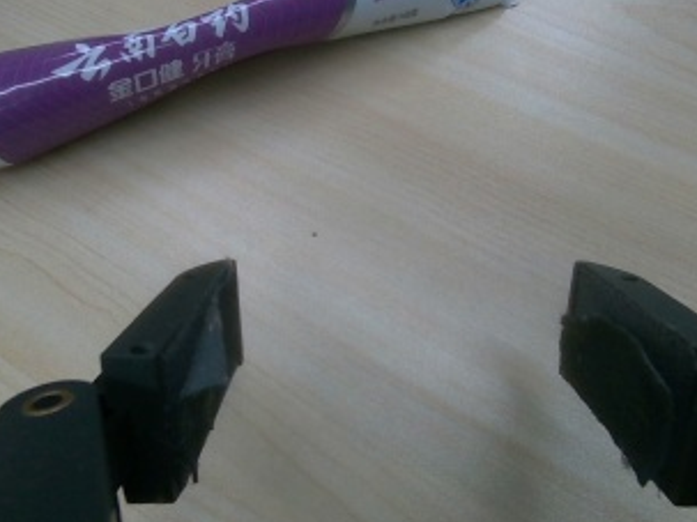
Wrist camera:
**Which of the surface at column 313, row 288 or the surface at column 691, row 47 is the shorter distance from the camera? Return JSON.**
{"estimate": "surface at column 313, row 288"}

**From where this photo was taken, how far away is the toothpaste tube near column 155, row 60? [cm] Round it. Return JSON.**
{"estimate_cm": 14}

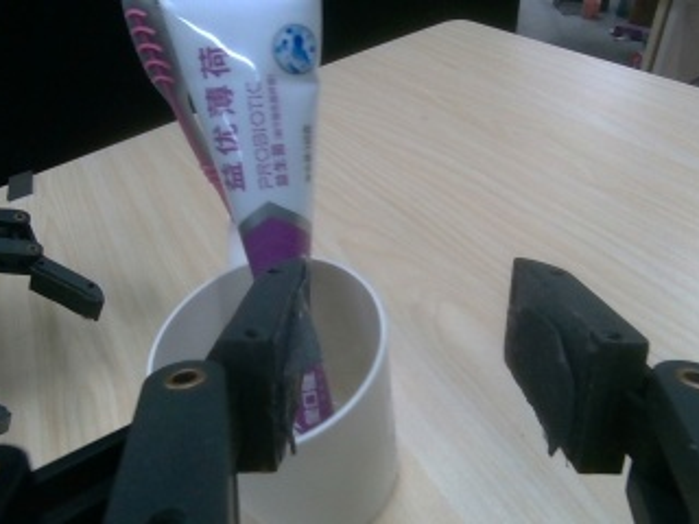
**Which of the cup near column 363, row 328 or the surface at column 234, row 38 is the shorter distance from the camera? Return JSON.**
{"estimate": "surface at column 234, row 38"}

**From where this photo was taken, how far away is the tube near column 256, row 132? [cm] Round it. Return JSON.**
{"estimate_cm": 13}

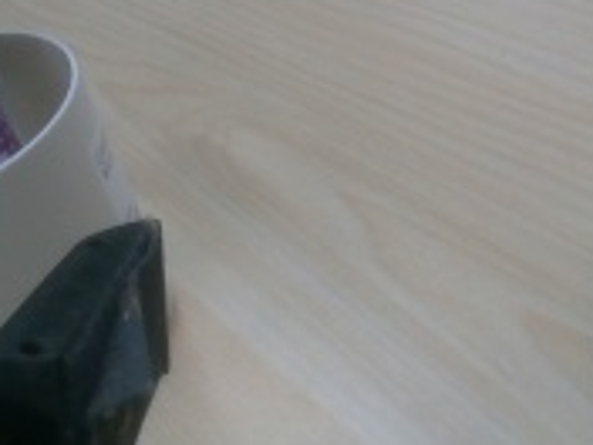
**Which of the surface at column 335, row 234 or the surface at column 486, row 89 is the shorter distance from the camera? Return JSON.**
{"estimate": "surface at column 335, row 234"}

**From where this photo was taken, how far away is the surface at column 203, row 375? [cm] Round it. Return JSON.**
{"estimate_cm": 24}

